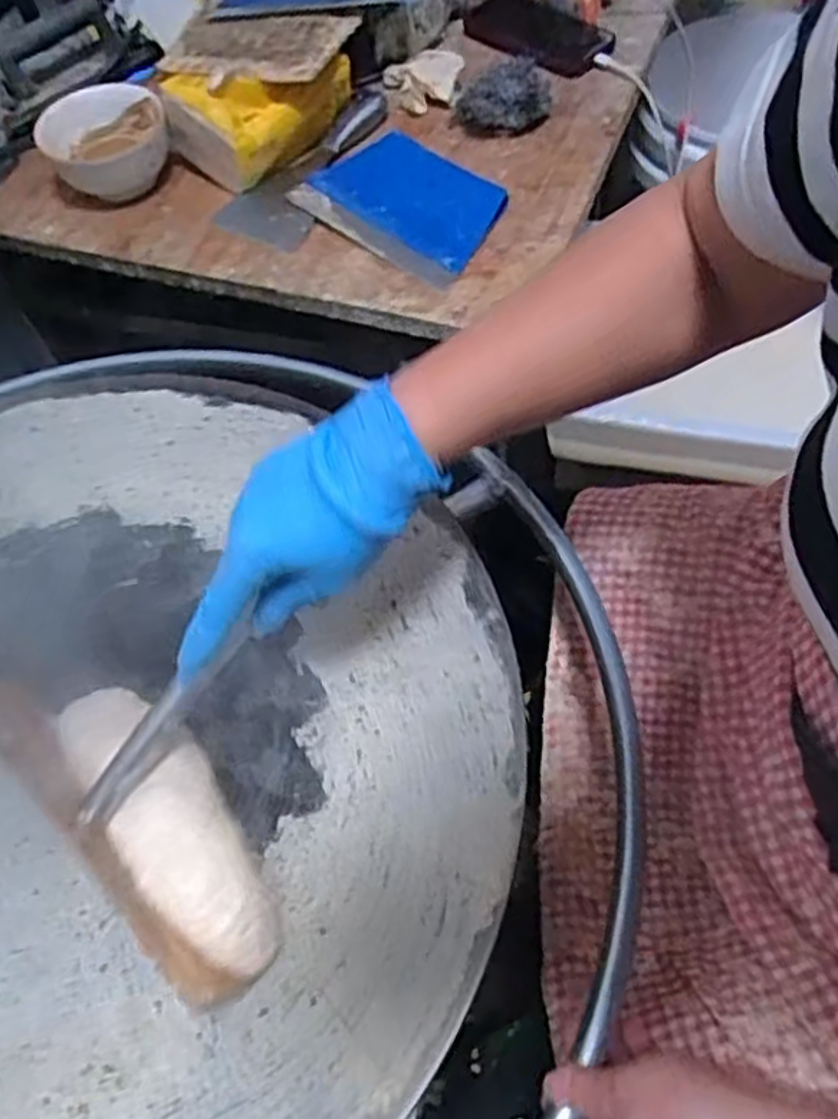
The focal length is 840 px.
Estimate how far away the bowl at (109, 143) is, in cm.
81.1
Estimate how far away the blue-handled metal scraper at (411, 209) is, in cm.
76.7
